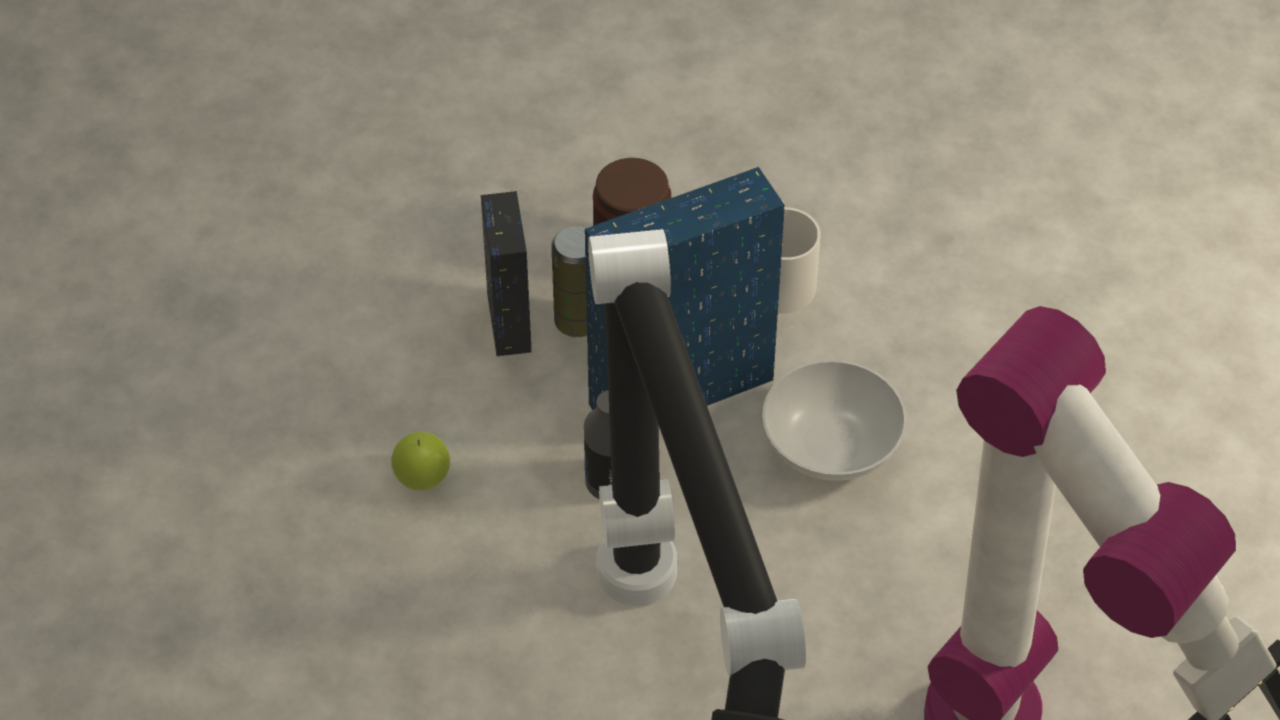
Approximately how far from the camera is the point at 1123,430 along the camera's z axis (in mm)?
2904

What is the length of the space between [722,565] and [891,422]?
19.95 inches

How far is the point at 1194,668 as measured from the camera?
2.277m

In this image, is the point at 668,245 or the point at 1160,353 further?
the point at 1160,353

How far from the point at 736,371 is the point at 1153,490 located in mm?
771

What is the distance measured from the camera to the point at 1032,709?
8.681 ft

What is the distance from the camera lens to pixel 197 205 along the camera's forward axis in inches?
122.23

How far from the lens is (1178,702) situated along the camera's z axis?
2.692 metres

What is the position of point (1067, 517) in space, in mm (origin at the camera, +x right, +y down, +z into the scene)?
(450, 166, 2832)

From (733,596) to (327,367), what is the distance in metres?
0.715

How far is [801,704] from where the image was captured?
2690 millimetres

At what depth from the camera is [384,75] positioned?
127.36 inches

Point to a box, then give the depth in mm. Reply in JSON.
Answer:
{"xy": [506, 273], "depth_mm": 2858}

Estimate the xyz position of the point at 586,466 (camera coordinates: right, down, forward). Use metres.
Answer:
(-0.056, 0.112, 2.824)

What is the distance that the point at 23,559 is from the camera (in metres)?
2.798

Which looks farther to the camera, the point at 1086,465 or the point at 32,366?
the point at 32,366

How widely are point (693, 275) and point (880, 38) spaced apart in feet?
2.172

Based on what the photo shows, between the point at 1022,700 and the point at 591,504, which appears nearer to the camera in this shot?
the point at 1022,700
